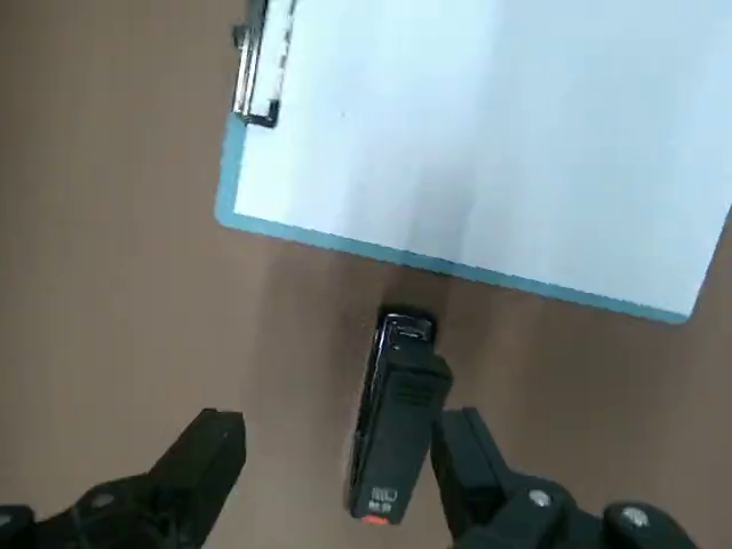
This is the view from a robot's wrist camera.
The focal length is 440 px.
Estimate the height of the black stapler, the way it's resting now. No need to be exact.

It stands 9cm high.

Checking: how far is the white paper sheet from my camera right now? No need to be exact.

The camera is 26cm from the white paper sheet.

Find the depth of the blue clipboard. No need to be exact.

I'd estimate 27cm.

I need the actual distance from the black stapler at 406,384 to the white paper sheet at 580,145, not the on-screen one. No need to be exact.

The distance is about 18cm.

